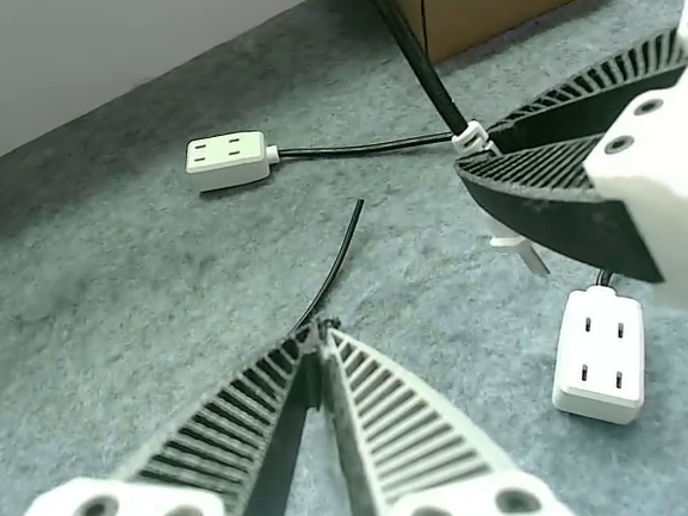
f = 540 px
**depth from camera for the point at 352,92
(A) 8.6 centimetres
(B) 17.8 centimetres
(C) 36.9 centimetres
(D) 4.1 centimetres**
(C)

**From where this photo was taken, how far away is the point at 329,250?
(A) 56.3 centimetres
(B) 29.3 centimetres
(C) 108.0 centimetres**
(B)

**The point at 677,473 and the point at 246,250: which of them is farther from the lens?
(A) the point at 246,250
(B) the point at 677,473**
(A)

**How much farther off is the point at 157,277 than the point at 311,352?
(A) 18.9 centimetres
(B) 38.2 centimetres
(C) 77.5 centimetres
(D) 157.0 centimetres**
(A)

